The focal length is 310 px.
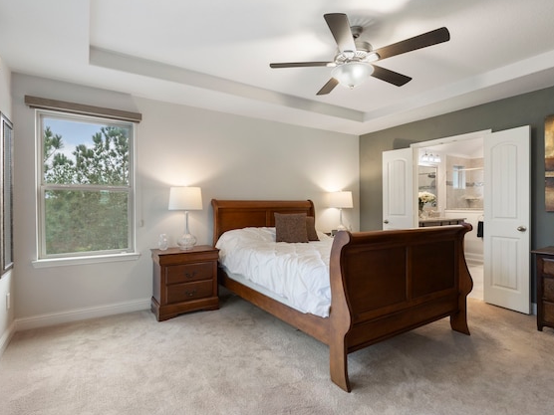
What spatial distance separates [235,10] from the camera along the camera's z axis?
2211 millimetres

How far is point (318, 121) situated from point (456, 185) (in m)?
4.63

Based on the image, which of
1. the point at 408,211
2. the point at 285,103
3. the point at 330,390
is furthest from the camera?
the point at 408,211

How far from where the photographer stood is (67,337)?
2674 mm

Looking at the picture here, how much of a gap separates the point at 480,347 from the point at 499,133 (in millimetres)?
2445

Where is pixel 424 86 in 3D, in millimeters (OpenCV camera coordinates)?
(1717, -1416, 3677)

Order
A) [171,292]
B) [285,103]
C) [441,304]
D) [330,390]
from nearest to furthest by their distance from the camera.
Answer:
[330,390] → [441,304] → [171,292] → [285,103]

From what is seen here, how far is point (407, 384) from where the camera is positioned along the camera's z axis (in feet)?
6.69

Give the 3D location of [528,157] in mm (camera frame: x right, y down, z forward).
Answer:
(2692, -535, 3427)

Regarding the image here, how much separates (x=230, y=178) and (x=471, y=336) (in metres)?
3.07

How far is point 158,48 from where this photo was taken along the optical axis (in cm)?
271

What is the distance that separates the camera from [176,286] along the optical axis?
10.5 ft

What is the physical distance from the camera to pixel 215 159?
3971 millimetres

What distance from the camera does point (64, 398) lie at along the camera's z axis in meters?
1.84

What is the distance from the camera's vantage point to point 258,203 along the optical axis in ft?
13.8

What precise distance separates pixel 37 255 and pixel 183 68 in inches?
92.1

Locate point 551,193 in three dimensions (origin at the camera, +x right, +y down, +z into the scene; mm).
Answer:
(2834, -145, 3315)

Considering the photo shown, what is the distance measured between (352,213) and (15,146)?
15.2 ft

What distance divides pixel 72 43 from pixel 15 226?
176 centimetres

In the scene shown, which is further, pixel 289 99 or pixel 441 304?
pixel 289 99

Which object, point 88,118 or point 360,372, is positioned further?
point 88,118

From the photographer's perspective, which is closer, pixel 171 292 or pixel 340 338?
pixel 340 338

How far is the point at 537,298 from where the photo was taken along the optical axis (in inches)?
118
